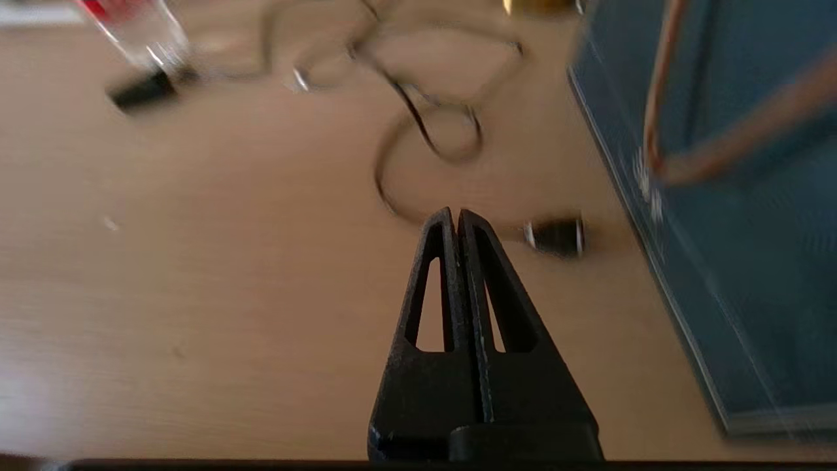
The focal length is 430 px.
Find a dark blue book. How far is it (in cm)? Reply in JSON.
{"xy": [732, 215], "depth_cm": 21.3}
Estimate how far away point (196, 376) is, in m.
0.30
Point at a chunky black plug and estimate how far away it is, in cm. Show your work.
Position in the image: (554, 237)
Endpoints: (527, 243), (585, 233)
Size in the image = sqrt((585 - 527)**2 + (243 - 233)**2) = 59 px
Real size ~ 4.1 cm
Distance = focal length * real size / size in the image = 430 * 4.1 / 59 = 29.9 cm
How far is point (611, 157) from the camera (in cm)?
33.1
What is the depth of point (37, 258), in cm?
36.4
